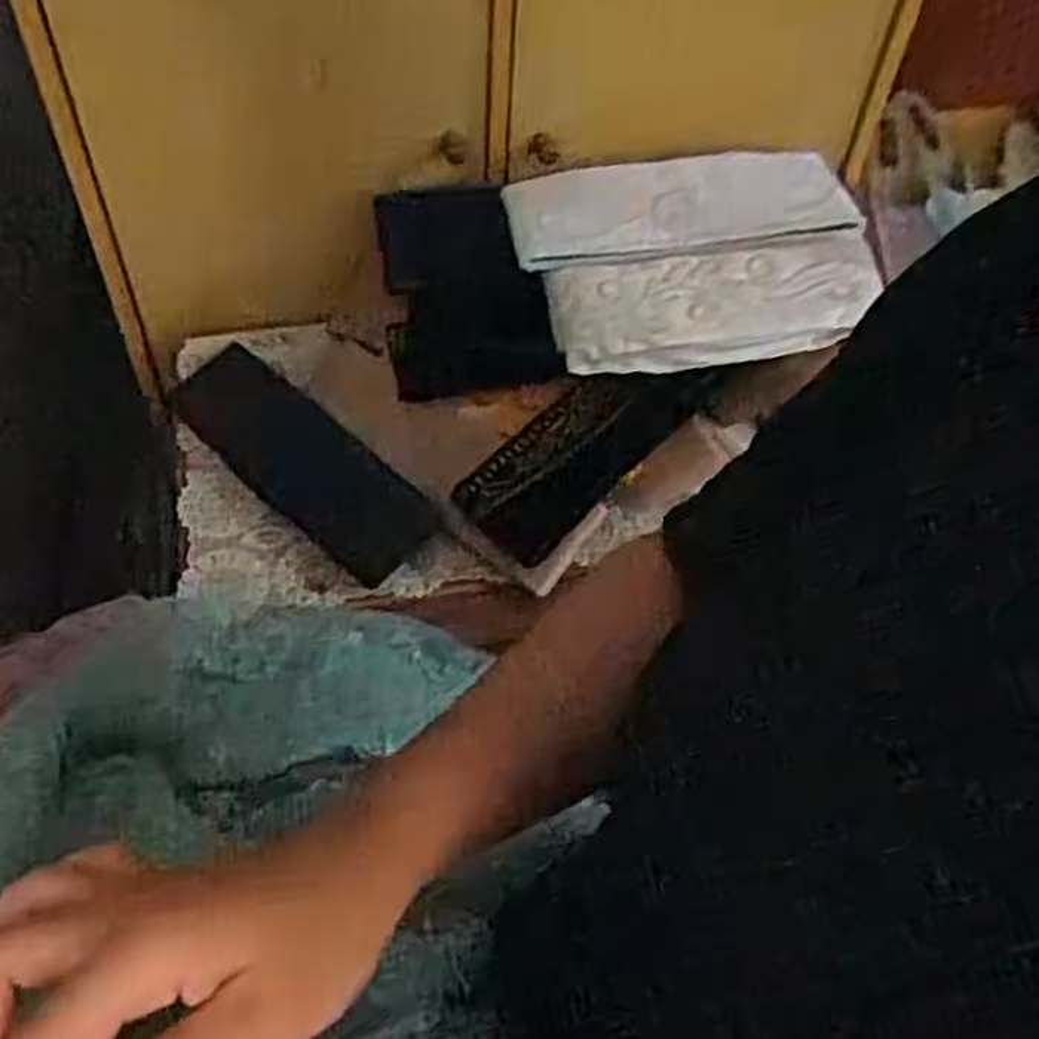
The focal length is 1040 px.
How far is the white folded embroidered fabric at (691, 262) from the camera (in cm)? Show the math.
Endpoints: (519, 267), (865, 223)
Real span ≈ 28.4 cm
Apparent span = √((865 − 519)² + (267 − 223)²) = 349 px
Depth = focal length × real span / apparent span = 1040 × 28.4 / 349 = 84.6 cm
